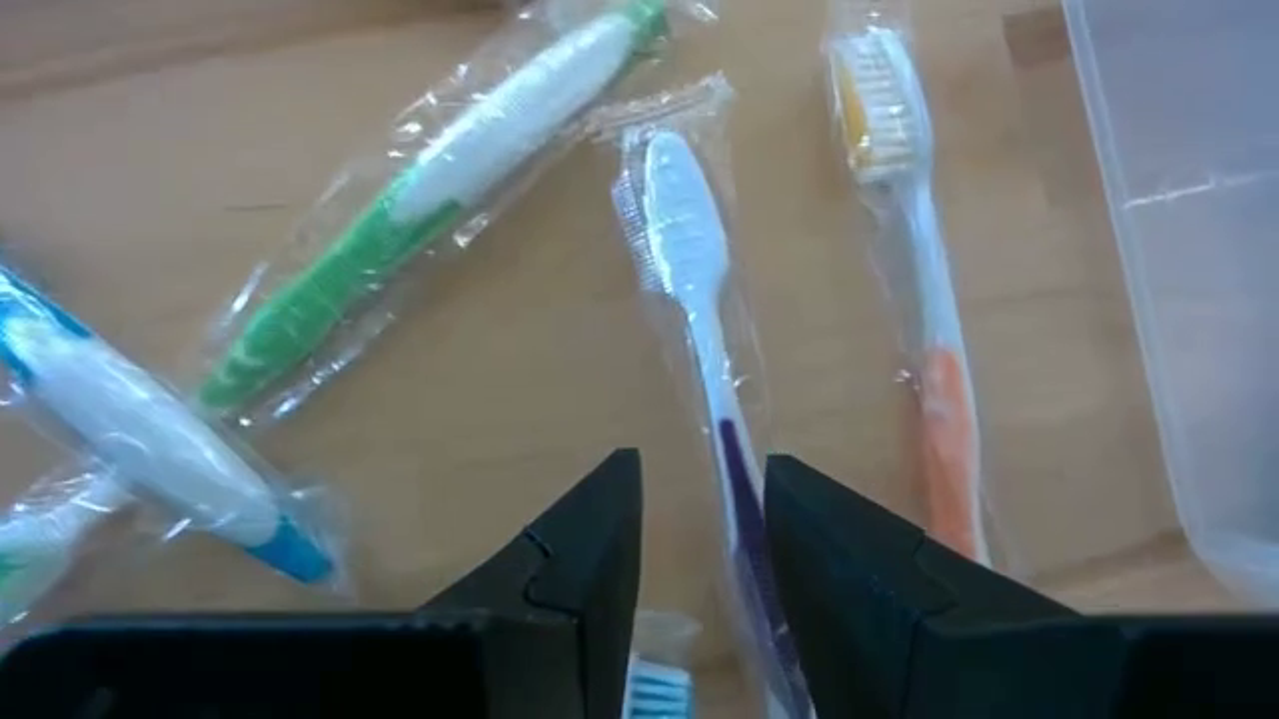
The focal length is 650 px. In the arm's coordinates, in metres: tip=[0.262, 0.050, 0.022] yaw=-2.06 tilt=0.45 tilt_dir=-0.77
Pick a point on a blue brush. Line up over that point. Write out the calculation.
Blue brush: at (138, 432)
Going straight down, the gripper lands at: (672, 463)
Offset right in the picture ≈ -0.108 m
Offset up in the picture ≈ 0.008 m
Picture right, in the arm's axes = (cos(yaw), sin(yaw)) = (cos(-2.06), sin(-2.06)) = (-0.470, -0.883)
Picture up, in the arm's axes = (-sin(yaw), cos(yaw)) = (0.883, -0.470)
Move = offset right × picture right + offset up × picture up = -0.108 × (-0.470, -0.883) + 0.008 × (0.883, -0.470) = (0.058, 0.092) m
Target = tip + move = (0.262, 0.050) + (0.058, 0.092) = (0.320, 0.142) m
Length of the move = √(0.058² + 0.092²) = 0.109 m
Lined up to begin with (within 0.02 m)? 0.109 ≥ 0.02, so no
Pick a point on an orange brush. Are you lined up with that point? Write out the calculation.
Orange brush: at (920, 280)
Going straight down, the gripper lands at: (672, 463)
Offset right in the picture ≈ 0.057 m
Offset up in the picture ≈ 0.040 m
Picture right, in the arm's axes = (cos(yaw), sin(yaw)) = (cos(-2.06), sin(-2.06)) = (-0.470, -0.883)
Picture up, in the arm's axes = (-sin(yaw), cos(yaw)) = (0.883, -0.470)
Move = offset right × picture right + offset up × picture up = 0.057 × (-0.470, -0.883) + 0.040 × (0.883, -0.470) = (0.009, -0.069) m
Target = tip + move = (0.262, 0.050) + (0.009, -0.069) = (0.271, -0.019) m
Length of the move = √(0.009² + (-0.069)²) = 0.070 m
Lined up (within 0.02 m)? 0.070 ≥ 0.02, so no
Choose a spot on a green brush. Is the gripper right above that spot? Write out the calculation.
Green brush: at (432, 190)
Going straight down, the gripper lands at: (672, 463)
Offset right in the picture ≈ -0.050 m
Offset up in the picture ≈ 0.056 m
Picture right, in the arm's axes = (cos(yaw), sin(yaw)) = (cos(-2.06), sin(-2.06)) = (-0.470, -0.883)
Picture up, in the arm's axes = (-sin(yaw), cos(yaw)) = (0.883, -0.470)
Move = offset right × picture right + offset up × picture up = -0.050 × (-0.470, -0.883) + 0.056 × (0.883, -0.470) = (0.073, 0.018) m
Target = tip + move = (0.262, 0.050) + (0.073, 0.018) = (0.335, 0.068) m
Length of the move = √(0.073² + 0.018²) = 0.075 m
Lined up (within 0.02 m)? 0.075 ≥ 0.02, so no
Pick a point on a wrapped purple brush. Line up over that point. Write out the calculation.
Wrapped purple brush: at (698, 342)
Going straight down, the gripper lands at: (672, 463)
Offset right in the picture ≈ 0.004 m
Offset up in the picture ≈ 0.026 m
Picture right, in the arm's axes = (cos(yaw), sin(yaw)) = (cos(-2.06), sin(-2.06)) = (-0.470, -0.883)
Picture up, in the arm's axes = (-sin(yaw), cos(yaw)) = (0.883, -0.470)
Move = offset right × picture right + offset up × picture up = 0.004 × (-0.470, -0.883) + 0.026 × (0.883, -0.470) = (0.021, -0.016) m
Target = tip + move = (0.262, 0.050) + (0.021, -0.016) = (0.283, 0.034) m
Length of the move = √(0.021² + (-0.016)²) = 0.026 m
Lined up to begin with (within 0.02 m)? 0.026 ≥ 0.02, so no
